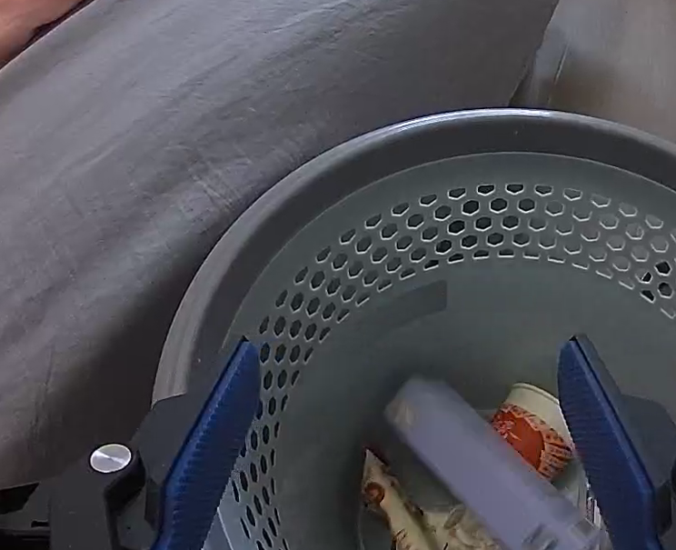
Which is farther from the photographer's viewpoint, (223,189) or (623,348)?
(623,348)

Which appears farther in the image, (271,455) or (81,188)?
(271,455)

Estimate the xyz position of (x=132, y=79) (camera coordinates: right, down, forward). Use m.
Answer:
(-0.109, -0.097, 0.263)

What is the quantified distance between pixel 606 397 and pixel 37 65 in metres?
0.314

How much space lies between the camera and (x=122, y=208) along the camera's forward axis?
0.745 feet

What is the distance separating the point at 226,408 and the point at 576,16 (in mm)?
1421

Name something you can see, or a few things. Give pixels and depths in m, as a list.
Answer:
- purple box (486, 486): 0.310 m
- basket (496, 144): 0.245 m

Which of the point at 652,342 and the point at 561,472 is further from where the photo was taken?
the point at 561,472

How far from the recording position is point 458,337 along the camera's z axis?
34.3cm

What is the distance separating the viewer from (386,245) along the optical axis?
27.5 cm

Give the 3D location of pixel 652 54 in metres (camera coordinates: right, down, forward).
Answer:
(0.740, -0.517, 1.098)

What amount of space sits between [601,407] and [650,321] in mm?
218

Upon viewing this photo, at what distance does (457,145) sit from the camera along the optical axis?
9.65 inches

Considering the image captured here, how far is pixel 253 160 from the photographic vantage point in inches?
10.30

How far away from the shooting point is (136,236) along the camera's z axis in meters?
0.224

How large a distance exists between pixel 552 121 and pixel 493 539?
0.238 meters

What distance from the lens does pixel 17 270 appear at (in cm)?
20.4

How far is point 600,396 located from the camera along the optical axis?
0.300 ft
